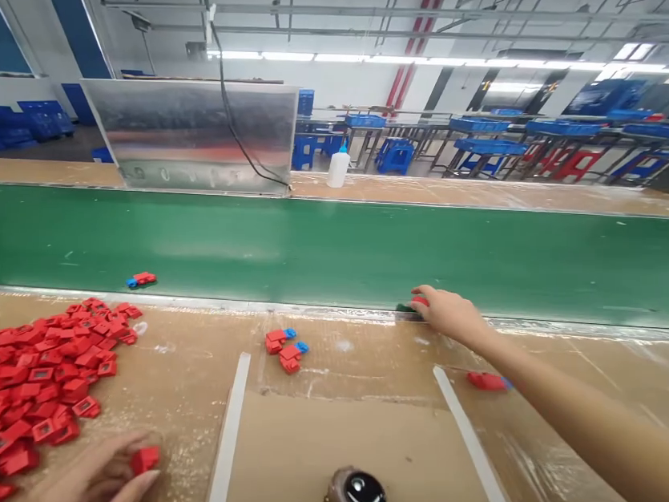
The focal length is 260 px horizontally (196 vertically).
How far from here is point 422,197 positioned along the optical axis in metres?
1.087

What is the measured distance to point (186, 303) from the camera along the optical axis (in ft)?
1.317

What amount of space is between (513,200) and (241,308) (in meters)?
1.216

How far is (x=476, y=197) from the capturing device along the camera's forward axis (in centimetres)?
116.6

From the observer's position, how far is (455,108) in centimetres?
950.6

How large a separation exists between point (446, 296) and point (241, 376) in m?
0.342

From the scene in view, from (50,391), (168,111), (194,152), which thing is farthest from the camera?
(194,152)

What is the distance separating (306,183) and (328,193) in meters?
0.130

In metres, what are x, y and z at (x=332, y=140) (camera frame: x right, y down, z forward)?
(-0.091, -2.438, 4.552)

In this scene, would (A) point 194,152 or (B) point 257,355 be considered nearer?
(B) point 257,355

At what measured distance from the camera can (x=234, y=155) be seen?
78.6cm

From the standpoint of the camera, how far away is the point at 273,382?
318 millimetres

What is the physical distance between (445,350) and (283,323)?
0.254 metres

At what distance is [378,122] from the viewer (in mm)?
3063

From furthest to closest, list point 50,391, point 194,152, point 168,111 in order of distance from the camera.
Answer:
point 194,152 > point 168,111 > point 50,391

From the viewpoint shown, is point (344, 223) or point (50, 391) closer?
point (50, 391)

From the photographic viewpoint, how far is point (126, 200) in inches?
29.44

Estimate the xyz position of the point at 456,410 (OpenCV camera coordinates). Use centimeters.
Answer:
(14.7, 26.5, 35.8)

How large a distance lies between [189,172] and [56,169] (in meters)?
0.703

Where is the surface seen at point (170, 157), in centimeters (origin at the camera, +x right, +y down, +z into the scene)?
(-53.1, -41.0, 75.0)

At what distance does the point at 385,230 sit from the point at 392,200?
21.2cm

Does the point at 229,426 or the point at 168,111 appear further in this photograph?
the point at 168,111

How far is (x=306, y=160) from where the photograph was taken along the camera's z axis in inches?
143.31
